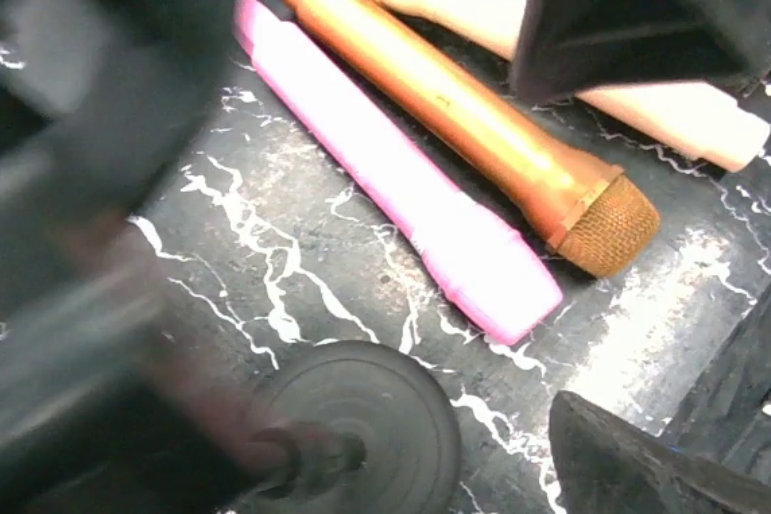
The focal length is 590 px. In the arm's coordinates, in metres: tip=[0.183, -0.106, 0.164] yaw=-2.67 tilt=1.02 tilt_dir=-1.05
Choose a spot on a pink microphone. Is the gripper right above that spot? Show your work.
Pink microphone: pixel (491, 275)
Going straight down, the gripper lands at: (409, 404)
Error right in the picture ≈ 0.039 m
Error up in the picture ≈ 0.056 m
Picture right, in the arm's axes = (cos(yaw), sin(yaw)) = (cos(-2.67), sin(-2.67)) = (-0.891, -0.454)
Picture up, in the arm's axes = (-sin(yaw), cos(yaw)) = (0.454, -0.891)
Move = error right × picture right + error up × picture up = 0.039 × (-0.891, -0.454) + 0.056 × (0.454, -0.891) = (-0.009, -0.068) m
Goal = tip + move = (0.183, -0.106) + (-0.009, -0.068) = (0.174, -0.174) m
Length of the move = √((-0.009)² + (-0.068)²) = 0.069 m
Lined up (within 0.02 m)? 0.069 ≥ 0.02, so no
